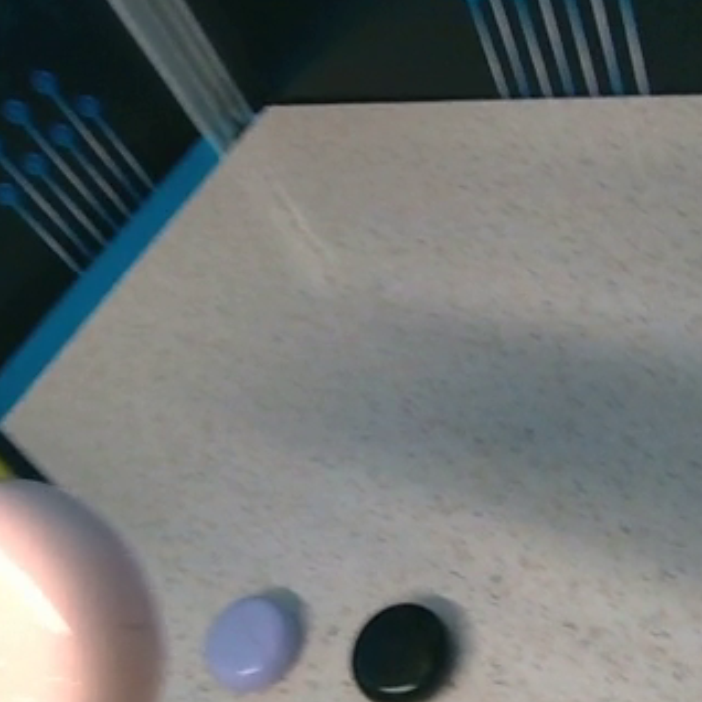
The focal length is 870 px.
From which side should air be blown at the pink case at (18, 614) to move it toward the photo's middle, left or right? left
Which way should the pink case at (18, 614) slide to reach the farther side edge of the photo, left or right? right
